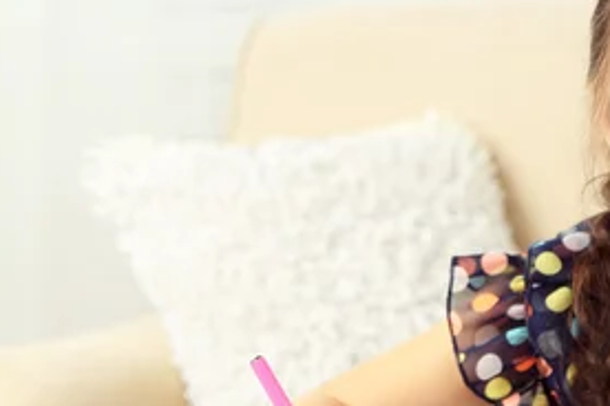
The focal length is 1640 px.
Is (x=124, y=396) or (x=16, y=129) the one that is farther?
(x=16, y=129)

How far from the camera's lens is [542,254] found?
3.73 feet

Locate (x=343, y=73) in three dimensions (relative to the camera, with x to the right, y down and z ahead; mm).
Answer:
(44, -147, 1862)

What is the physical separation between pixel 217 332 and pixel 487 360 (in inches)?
20.5

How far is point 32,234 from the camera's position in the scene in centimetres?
226

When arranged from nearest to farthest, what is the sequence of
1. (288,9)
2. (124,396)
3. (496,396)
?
1. (496,396)
2. (124,396)
3. (288,9)

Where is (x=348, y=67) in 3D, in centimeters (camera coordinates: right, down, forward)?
(5, -15, 186)

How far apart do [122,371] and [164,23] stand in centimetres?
76

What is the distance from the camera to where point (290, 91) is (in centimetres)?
189

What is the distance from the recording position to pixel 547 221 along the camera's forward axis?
1701 millimetres

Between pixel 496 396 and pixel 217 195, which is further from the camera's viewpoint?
pixel 217 195

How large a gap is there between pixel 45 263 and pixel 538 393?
1.22 metres

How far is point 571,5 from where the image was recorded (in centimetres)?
177

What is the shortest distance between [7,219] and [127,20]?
315 millimetres

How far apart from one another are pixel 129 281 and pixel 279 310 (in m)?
0.70

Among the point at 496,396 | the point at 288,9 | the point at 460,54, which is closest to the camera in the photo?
the point at 496,396

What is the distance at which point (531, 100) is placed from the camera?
5.69 feet

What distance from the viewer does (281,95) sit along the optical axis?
6.20 feet

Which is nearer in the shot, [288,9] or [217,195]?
[217,195]

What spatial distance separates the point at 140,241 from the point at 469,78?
0.40 metres

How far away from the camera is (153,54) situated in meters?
2.22

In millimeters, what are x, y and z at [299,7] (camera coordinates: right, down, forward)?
(-7, -254, 2132)

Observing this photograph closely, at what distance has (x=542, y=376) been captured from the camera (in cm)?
115
